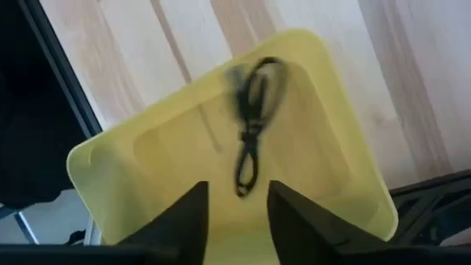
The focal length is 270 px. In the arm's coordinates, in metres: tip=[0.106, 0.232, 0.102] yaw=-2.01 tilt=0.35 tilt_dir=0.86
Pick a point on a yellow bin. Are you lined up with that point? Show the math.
Yellow bin: pixel (154, 162)
Spot straight below the gripper: (275, 136)
Offset right in the image ≈ -0.108 m
Offset up in the image ≈ -0.032 m
Image right, in the arm's axes = (cos(yaw), sin(yaw)) = (cos(-2.01), sin(-2.01)) = (-0.425, -0.905)
Image up, in the arm's axes = (-sin(yaw), cos(yaw)) = (0.905, -0.425)
Move = offset right · image right + offset up · image up = -0.108 · (-0.425, -0.905) + (-0.032) · (0.905, -0.425) = (0.017, 0.111) m
New position = tip + move = (0.106, 0.232) + (0.017, 0.111) = (0.123, 0.343) m
Distance to move = √(0.017² + 0.111²) = 0.112 m
Lined up (within 0.02 m)? 0.112 ≥ 0.02, so no
